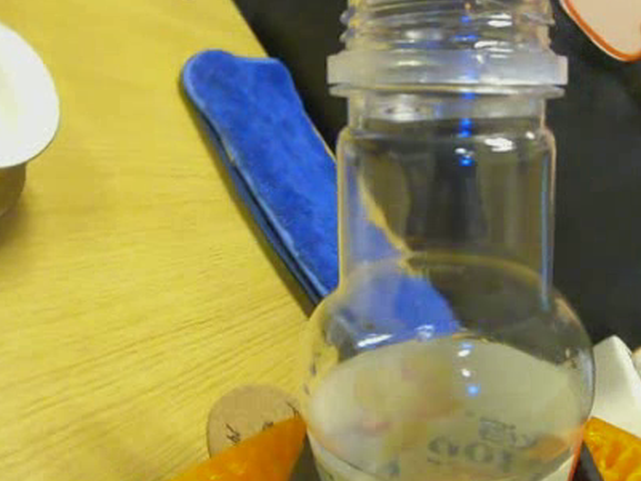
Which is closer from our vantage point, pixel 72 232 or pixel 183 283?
pixel 72 232

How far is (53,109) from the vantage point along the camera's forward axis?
20.0 cm

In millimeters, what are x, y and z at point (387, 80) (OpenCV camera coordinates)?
(10, -30, 80)

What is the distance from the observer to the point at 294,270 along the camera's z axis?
0.366m

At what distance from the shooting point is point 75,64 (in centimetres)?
34.9

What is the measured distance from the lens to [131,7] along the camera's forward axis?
0.476 m

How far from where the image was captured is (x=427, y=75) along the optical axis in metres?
0.077

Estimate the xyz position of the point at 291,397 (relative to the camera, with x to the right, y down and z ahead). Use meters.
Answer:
(-0.020, 0.101, 0.282)

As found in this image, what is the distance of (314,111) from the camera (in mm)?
619

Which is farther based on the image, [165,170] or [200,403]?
[165,170]

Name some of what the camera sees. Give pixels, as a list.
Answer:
- clear glass water bottle (446,309)

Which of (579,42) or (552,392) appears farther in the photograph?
(579,42)

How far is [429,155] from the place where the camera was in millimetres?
81

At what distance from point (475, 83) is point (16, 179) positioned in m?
0.247

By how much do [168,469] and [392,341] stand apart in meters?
0.174

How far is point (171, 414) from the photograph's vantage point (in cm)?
23.3

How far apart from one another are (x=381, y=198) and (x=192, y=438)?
199mm

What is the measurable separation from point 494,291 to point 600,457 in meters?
0.066
